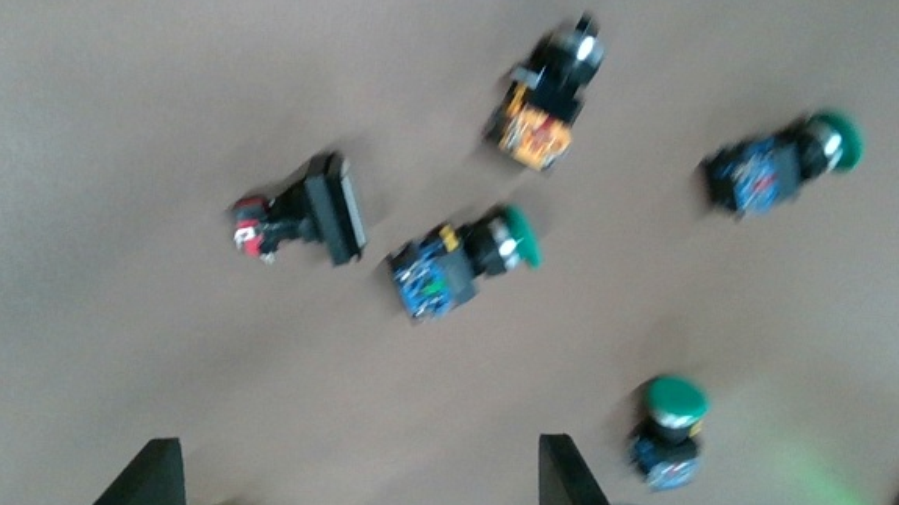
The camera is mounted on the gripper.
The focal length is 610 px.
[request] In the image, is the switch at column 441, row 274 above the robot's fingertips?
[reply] Yes
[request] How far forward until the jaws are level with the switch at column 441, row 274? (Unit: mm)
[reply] 160 mm
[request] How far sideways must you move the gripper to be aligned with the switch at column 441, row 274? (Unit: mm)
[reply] Right 33 mm
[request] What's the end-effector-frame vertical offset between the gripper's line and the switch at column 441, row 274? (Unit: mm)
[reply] Up 16 mm
